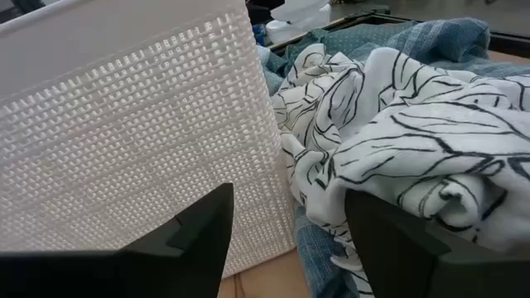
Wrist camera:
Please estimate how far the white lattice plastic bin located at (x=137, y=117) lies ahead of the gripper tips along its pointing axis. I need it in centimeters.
Around 3.5 cm
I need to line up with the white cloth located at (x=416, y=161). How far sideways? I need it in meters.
Right: 0.045 m
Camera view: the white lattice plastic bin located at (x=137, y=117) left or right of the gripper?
Left
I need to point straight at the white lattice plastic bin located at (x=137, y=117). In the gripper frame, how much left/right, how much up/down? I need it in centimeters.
Left: 7.5 cm, up: 2.5 cm
